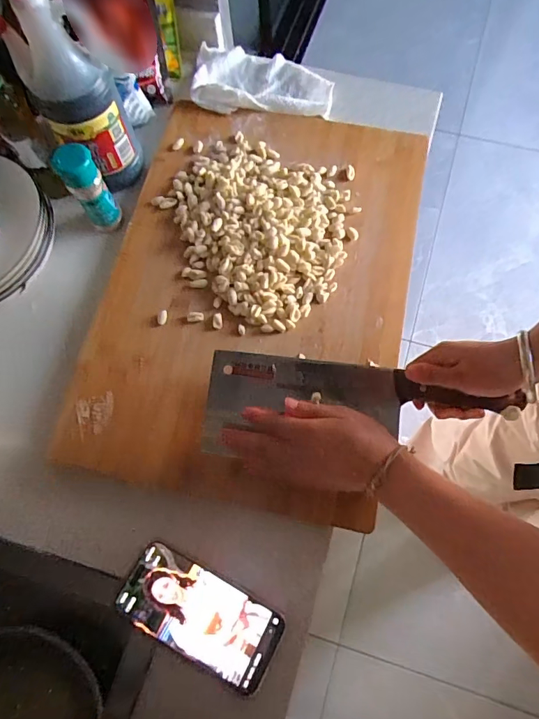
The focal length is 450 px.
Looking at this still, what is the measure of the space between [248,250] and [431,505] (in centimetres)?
32.8

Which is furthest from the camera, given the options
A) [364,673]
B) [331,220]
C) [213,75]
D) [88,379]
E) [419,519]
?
[364,673]

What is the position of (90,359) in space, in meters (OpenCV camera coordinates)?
(-0.191, 0.000, 0.483)

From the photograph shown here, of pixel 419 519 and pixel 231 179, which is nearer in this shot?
pixel 419 519

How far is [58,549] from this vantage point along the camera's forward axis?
44.8cm

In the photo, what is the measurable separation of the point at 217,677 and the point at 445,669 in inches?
39.42

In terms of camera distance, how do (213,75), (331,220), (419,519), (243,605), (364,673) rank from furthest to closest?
(364,673)
(213,75)
(331,220)
(243,605)
(419,519)

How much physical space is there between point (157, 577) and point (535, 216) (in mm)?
1717

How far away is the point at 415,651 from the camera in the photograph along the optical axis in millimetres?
1114

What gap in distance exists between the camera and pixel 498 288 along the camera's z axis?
1420mm

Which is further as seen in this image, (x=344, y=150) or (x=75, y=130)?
(x=344, y=150)

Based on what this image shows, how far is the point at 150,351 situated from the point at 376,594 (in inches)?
37.98

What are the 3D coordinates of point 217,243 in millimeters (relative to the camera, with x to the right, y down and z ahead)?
(-59, -135, 518)

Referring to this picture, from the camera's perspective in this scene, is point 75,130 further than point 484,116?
No

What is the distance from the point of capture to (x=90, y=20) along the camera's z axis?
0.55 metres

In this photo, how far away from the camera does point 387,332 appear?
48.2 cm

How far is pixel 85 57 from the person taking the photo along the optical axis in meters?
0.46

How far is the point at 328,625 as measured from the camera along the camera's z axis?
43.04 inches

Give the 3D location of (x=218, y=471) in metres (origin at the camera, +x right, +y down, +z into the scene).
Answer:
(-0.050, 0.111, 0.444)

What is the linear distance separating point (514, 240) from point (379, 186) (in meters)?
1.21

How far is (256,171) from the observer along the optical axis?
558 millimetres

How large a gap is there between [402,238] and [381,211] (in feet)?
0.15

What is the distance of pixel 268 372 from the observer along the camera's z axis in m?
0.45
